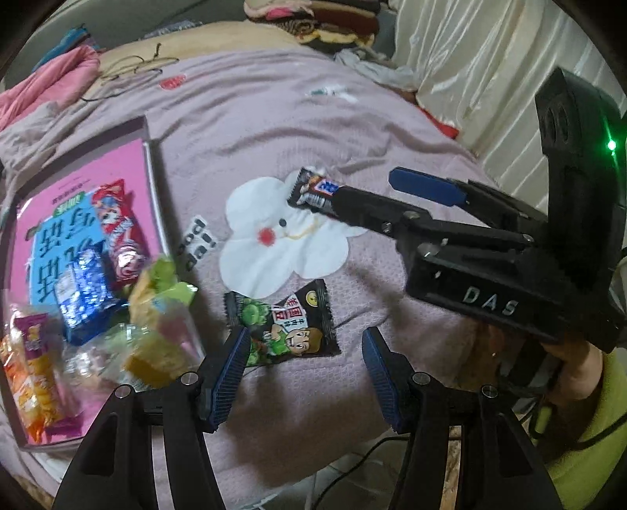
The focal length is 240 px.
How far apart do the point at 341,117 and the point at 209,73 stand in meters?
0.302

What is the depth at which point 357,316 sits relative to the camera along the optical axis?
6.75 inches

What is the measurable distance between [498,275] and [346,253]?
0.138 m

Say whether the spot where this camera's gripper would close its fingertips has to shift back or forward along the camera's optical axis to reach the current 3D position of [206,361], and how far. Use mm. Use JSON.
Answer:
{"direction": "back", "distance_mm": 42}

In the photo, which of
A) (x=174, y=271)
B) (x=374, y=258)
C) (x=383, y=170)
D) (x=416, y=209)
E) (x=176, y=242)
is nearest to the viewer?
(x=416, y=209)

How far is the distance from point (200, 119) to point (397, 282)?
292 mm

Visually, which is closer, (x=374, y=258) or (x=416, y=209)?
(x=416, y=209)

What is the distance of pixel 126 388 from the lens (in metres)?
0.064

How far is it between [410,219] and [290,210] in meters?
0.130

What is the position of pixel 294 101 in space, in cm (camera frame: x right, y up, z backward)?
(-1.9, 23.6, -28.2)

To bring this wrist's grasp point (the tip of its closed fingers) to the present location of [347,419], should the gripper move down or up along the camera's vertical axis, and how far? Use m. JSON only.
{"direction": "down", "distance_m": 0.069}

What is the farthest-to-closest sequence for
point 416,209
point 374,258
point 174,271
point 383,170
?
point 383,170 → point 374,258 → point 174,271 → point 416,209

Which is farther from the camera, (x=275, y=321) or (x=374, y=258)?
(x=374, y=258)

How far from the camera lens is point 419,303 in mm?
186

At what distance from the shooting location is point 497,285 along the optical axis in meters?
0.061

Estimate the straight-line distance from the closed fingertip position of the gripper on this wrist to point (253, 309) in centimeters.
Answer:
3.9

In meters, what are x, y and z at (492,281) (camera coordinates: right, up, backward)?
(0.059, -0.004, -0.061)

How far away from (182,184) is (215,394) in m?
0.191

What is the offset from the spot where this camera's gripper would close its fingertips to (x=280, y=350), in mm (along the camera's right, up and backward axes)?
(-17, -16, -12)

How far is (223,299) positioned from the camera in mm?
162

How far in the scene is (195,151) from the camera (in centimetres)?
21.3

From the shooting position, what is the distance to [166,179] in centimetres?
19.3

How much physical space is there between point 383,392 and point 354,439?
0.323 feet

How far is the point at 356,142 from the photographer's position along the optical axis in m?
0.257

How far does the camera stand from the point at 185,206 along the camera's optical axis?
18.3 cm

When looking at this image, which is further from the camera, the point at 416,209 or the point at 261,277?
the point at 261,277

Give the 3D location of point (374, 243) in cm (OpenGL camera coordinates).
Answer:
(5.8, 2.2, -20.4)
